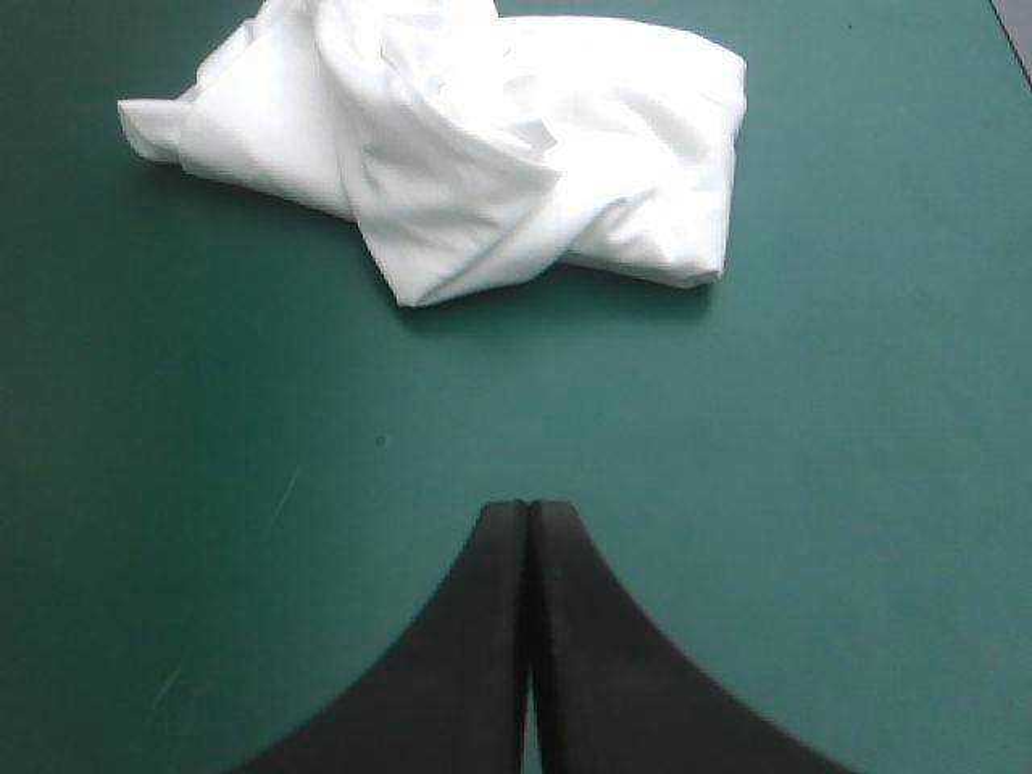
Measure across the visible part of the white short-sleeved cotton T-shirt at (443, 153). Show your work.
Real span ≈ 30.2 cm
Endpoints: (137, 153), (734, 153)
Span in pixels = 734 - 137 = 597 px
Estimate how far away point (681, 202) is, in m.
0.36
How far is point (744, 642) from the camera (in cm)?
28.6
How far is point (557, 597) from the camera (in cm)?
9.0
